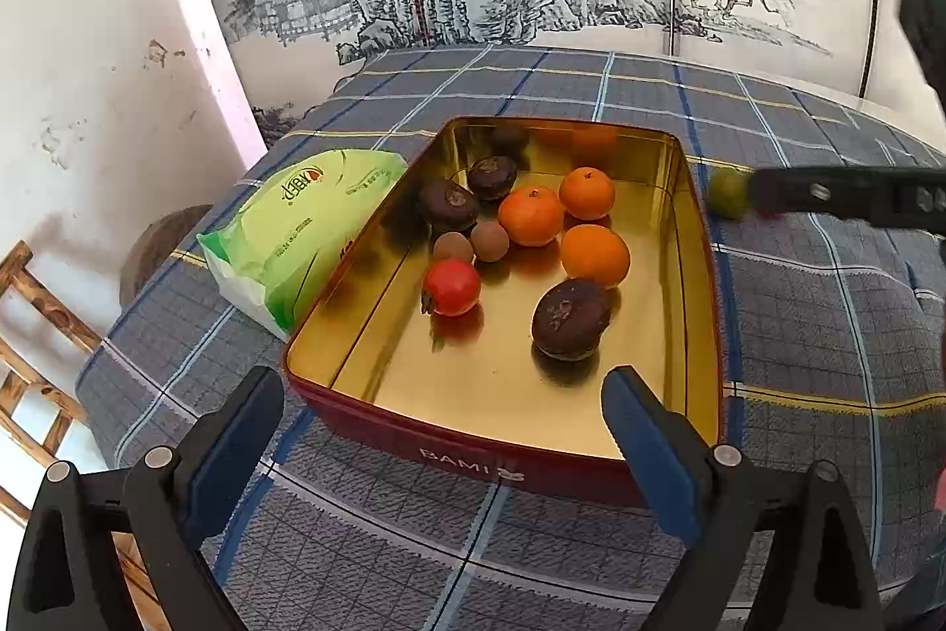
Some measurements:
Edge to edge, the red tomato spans 3.0 cm.
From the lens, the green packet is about 21.5 cm away.
